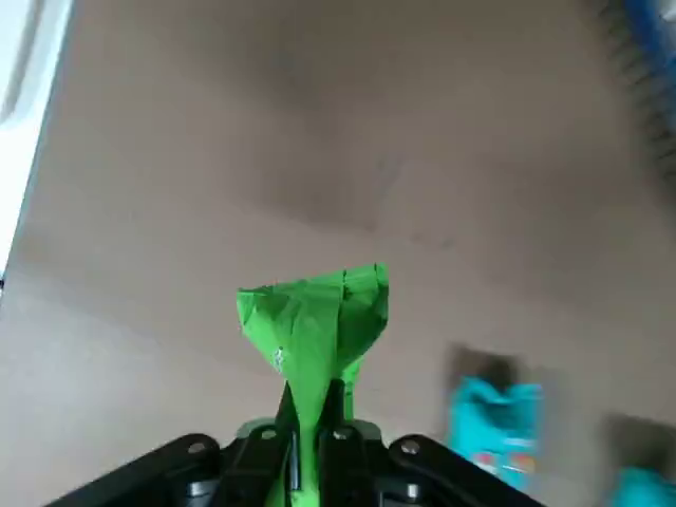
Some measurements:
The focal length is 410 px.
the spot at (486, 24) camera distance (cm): 27.7
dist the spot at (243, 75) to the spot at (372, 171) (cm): 11.5
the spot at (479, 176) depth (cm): 28.4
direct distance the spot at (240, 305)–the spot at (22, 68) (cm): 29.2
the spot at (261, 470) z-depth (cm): 9.0
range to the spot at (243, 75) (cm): 29.2
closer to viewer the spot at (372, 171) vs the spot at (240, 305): spot at (240, 305)
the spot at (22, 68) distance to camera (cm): 30.3
